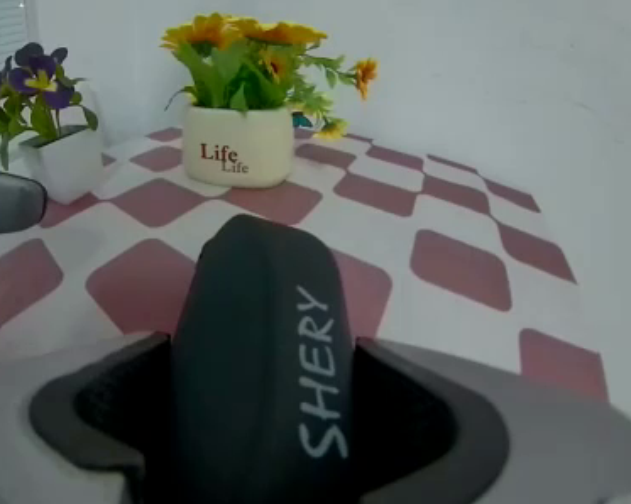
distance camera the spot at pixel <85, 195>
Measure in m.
The depth is 0.19 m.
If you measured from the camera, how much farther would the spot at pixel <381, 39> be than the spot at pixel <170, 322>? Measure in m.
0.21 m farther.
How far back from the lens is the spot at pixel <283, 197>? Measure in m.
About 0.24 m.
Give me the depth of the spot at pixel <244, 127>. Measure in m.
It's about 0.20 m away.
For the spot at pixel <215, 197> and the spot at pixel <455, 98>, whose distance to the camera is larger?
The spot at pixel <455, 98> is deeper.
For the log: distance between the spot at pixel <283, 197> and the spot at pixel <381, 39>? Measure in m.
Somewhere around 0.33 m.
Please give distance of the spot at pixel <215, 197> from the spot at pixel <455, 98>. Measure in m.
Straight line: 0.39 m.
